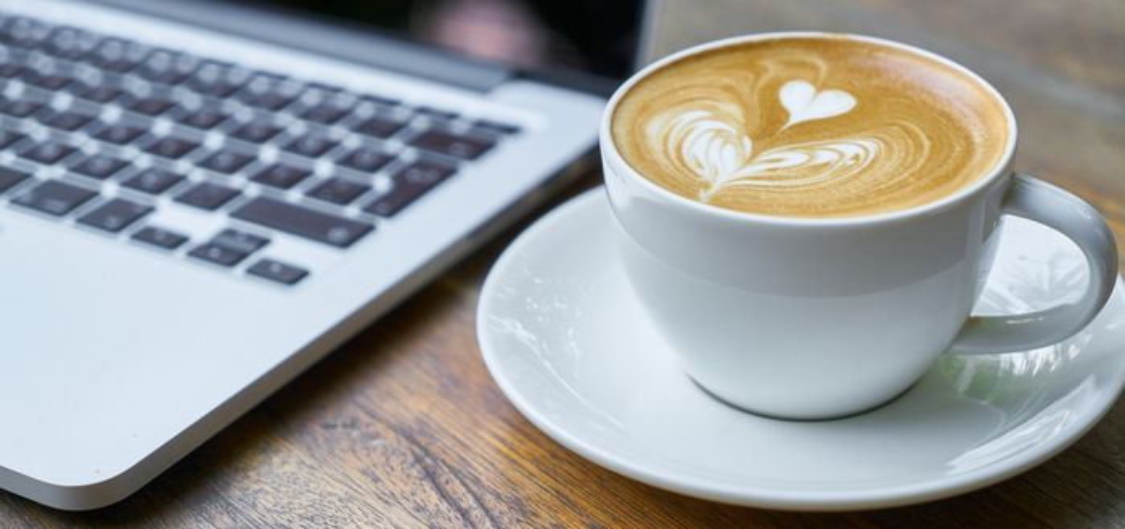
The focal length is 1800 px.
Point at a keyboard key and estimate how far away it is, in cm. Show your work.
Location: (302, 222)
Opposite edges: (235, 209), (367, 233)
Size in the image = sqrt((367 - 235)**2 + (233 - 209)**2) = 134 px
Actual size ~ 3.7 cm
Depth = focal length * actual size / size in the image = 1800 * 3.7 / 134 = 49.7 cm
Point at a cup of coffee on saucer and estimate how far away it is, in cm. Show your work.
Location: (828, 217)
Opposite edges: (606, 169), (1112, 280)
Size in the image = sqrt((1112 - 606)**2 + (280 - 169)**2) = 518 px
Actual size ~ 11.7 cm
Depth = focal length * actual size / size in the image = 1800 * 11.7 / 518 = 40.7 cm
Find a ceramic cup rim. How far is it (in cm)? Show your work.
Location: (805, 221)
Opposite edges: (600, 131), (1014, 147)
Size in the image = sqrt((1014 - 600)**2 + (147 - 131)**2) = 414 px
Actual size ~ 8.9 cm
Depth = focal length * actual size / size in the image = 1800 * 8.9 / 414 = 38.7 cm
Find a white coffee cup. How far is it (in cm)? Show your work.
Location: (838, 283)
Opposite edges: (630, 278), (1112, 283)
Size in the image = sqrt((1112 - 630)**2 + (283 - 278)**2) = 482 px
Actual size ~ 10.7 cm
Depth = focal length * actual size / size in the image = 1800 * 10.7 / 482 = 40.0 cm
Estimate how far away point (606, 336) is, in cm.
45.4
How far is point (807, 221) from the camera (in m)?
0.38
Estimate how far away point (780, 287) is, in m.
0.39
